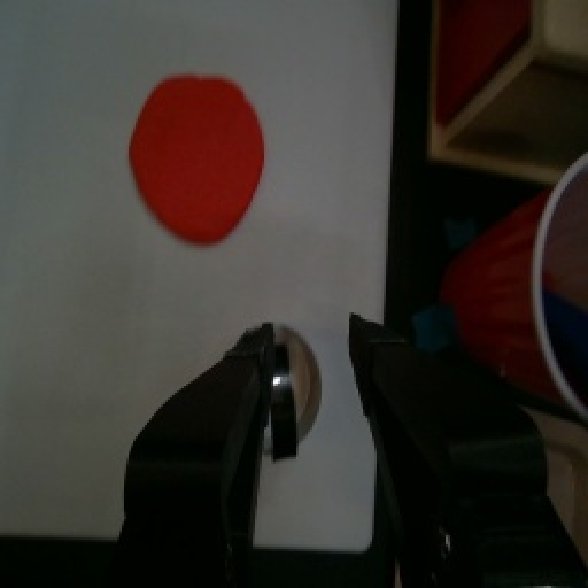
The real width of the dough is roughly 8 centimetres.
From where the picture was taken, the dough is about 23 centimetres away.
